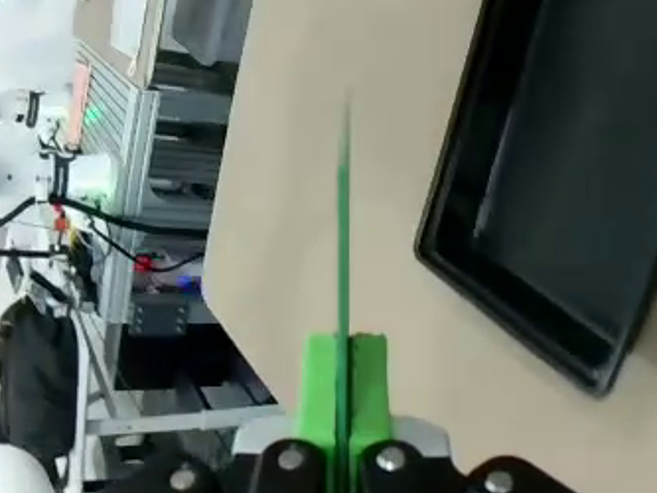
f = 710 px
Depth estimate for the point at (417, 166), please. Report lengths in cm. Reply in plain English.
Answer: In camera coordinates, the point at (417, 166) has a depth of 42.0cm.
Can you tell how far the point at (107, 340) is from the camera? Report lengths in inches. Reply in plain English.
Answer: The estimated depth of the point at (107, 340) from the camera is 99.9in.
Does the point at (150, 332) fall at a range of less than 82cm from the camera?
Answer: no
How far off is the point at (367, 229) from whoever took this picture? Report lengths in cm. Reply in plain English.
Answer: Relative to the camera, the point at (367, 229) sits at a depth of 46.5cm.
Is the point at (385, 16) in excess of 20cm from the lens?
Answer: yes
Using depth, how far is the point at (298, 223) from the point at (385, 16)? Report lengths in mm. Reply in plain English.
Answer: A string stretched from the point at (298, 223) to the point at (385, 16) would measure 178mm.
